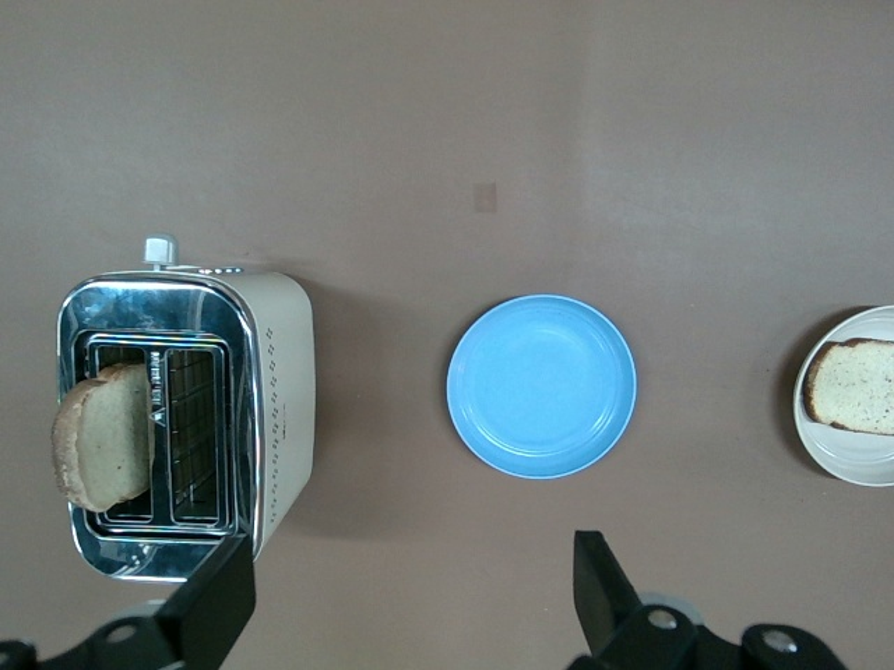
the blue plate near (541, 377) distance from lens ... 58.4 cm
hand lateral shift for the blue plate near (541, 377) ... 10.6 cm right
jaw alignment to the toaster near (221, 335) ... 16.0 cm left / 4.5 cm up
the slice near (101, 426) L/R ... Left
